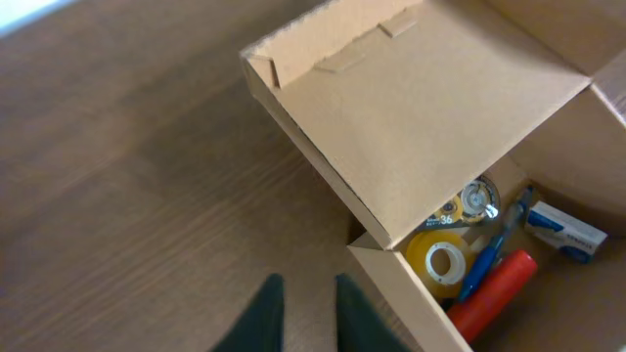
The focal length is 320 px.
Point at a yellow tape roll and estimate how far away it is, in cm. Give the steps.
Location: (431, 242)
Opposite edges: (422, 233), (461, 283)
Apparent size = sqrt((461 - 422)^2 + (283 - 233)^2) = 63 px
Real size ≈ 5.2 cm
Depth = focal length * real size / apparent size = 320 * 5.2 / 63 = 26.4 cm
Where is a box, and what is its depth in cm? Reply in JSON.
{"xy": [424, 93], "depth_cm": 22.0}
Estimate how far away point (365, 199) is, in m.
0.191
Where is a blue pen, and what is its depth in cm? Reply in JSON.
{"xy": [518, 208], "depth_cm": 29.0}
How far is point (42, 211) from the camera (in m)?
0.249
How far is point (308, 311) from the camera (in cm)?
26.3
